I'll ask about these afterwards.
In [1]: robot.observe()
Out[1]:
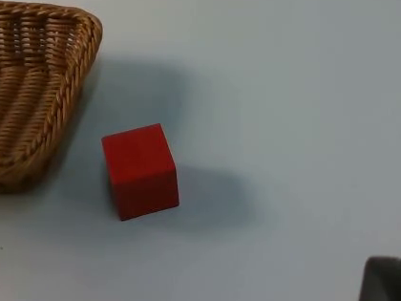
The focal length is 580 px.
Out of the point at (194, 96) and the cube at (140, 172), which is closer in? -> The cube at (140, 172), I think.
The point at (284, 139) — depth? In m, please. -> Maybe 0.520 m.
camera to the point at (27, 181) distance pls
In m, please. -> 0.479 m from the camera.
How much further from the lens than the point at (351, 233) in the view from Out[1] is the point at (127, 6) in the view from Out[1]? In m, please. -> About 0.202 m further away.
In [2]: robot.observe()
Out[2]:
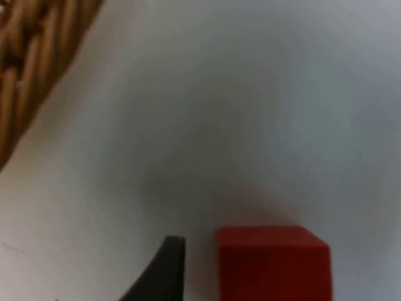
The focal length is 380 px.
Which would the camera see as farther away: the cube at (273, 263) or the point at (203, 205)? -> The point at (203, 205) is the farther one.
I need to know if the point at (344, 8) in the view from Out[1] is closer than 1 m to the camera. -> yes
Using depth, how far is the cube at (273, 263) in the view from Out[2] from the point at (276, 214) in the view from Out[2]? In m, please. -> I'd say 0.054 m.
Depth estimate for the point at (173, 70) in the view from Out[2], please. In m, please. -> 0.230 m or so.
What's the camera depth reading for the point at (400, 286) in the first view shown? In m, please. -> Estimated at 0.104 m.
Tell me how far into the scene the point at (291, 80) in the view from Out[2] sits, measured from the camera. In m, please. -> It's about 0.227 m away.
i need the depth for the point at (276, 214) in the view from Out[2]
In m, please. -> Around 0.224 m.
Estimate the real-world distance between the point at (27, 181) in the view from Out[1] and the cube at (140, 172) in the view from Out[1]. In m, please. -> Straight line: 0.107 m.
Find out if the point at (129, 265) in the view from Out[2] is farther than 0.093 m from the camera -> yes
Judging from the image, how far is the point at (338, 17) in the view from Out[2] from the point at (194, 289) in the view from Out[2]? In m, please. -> I'd say 0.181 m.
